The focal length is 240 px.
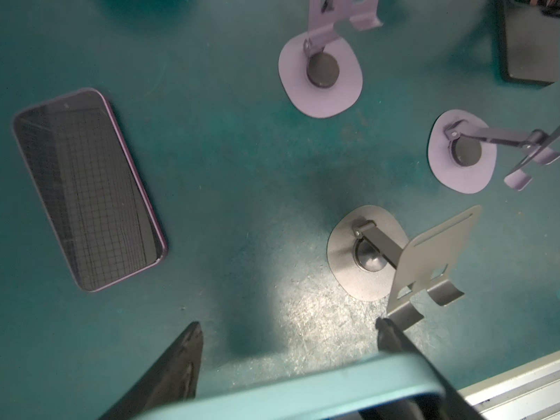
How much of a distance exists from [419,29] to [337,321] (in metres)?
0.303

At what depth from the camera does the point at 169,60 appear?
0.217 metres

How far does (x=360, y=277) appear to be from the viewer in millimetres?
228

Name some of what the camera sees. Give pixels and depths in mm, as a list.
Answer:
- purple phone (88, 189): 199 mm

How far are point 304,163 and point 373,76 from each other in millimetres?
116

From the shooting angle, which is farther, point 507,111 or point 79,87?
point 507,111

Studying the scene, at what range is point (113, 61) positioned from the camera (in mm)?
211

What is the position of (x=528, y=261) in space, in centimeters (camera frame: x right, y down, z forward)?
(27.3, 5.3, 25.3)

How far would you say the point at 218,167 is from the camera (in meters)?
0.218

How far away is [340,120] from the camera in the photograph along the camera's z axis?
0.767 ft

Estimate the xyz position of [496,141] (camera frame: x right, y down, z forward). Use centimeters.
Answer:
(20.0, -5.9, 20.9)

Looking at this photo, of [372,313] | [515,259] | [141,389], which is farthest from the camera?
[515,259]

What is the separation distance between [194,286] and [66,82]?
7.93 inches

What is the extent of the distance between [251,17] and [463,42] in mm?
239

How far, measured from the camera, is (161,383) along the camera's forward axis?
0.220 ft

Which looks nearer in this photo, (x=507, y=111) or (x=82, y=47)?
(x=82, y=47)

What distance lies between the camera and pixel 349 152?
234 mm

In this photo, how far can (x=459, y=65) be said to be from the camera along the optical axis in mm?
253
